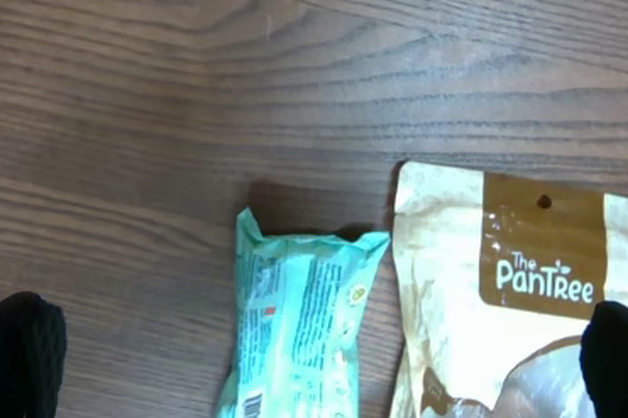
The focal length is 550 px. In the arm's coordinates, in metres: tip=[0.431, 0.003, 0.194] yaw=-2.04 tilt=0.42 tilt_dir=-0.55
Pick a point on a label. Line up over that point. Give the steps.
Label: at (544, 222)
Going straight down, the gripper lands at: (303, 180)
Gap right in the image ≈ 0.123 m
Gap up in the image ≈ -0.019 m
Image right, in the arm's axes = (cos(yaw), sin(yaw)) = (cos(-2.04), sin(-2.04)) = (-0.452, -0.892)
Image up, in the arm's axes = (-sin(yaw), cos(yaw)) = (0.892, -0.452)
Move = gap right * image right + gap up * image up = 0.123 * (-0.452, -0.892) + (-0.019) * (0.892, -0.452) = (-0.073, -0.101) m
Goal = tip + move = (0.431, 0.003) + (-0.073, -0.101) = (0.358, -0.098) m
Distance to move = sqrt((-0.073)^2 + (-0.101)^2) = 0.125 m
Lined up already (within 0.02 m)? 0.125 >= 0.02, so no
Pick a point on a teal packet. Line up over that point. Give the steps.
Teal packet: at (303, 275)
Going straight down, the gripper lands at: (303, 180)
Gap right in the image ≈ 0.000 m
Gap up in the image ≈ -0.042 m
Image right, in the arm's axes = (cos(yaw), sin(yaw)) = (cos(-2.04), sin(-2.04)) = (-0.452, -0.892)
Image up, in the arm's axes = (-sin(yaw), cos(yaw)) = (0.892, -0.452)
Move = gap right * image right + gap up * image up = 0.000 * (-0.452, -0.892) + (-0.042) * (0.892, -0.452) = (-0.037, 0.019) m
Goal = tip + move = (0.431, 0.003) + (-0.037, 0.019) = (0.394, 0.022) m
Distance to move = sqrt((-0.037)^2 + 0.019^2) = 0.042 m
Lined up already (within 0.02 m)? 0.042 >= 0.02, so no
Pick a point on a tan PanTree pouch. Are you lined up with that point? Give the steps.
Tan PanTree pouch: at (517, 249)
Going straight down, the gripper lands at: (303, 180)
Gap right in the image ≈ 0.106 m
Gap up in the image ≈ -0.030 m
Image right, in the arm's axes = (cos(yaw), sin(yaw)) = (cos(-2.04), sin(-2.04)) = (-0.452, -0.892)
Image up, in the arm's axes = (-sin(yaw), cos(yaw)) = (0.892, -0.452)
Move = gap right * image right + gap up * image up = 0.106 * (-0.452, -0.892) + (-0.030) * (0.892, -0.452) = (-0.075, -0.081) m
Goal = tip + move = (0.431, 0.003) + (-0.075, -0.081) = (0.356, -0.078) m
Distance to move = sqrt((-0.075)^2 + (-0.081)^2) = 0.110 m
Lined up (within 0.02 m)? 0.110 >= 0.02, so no
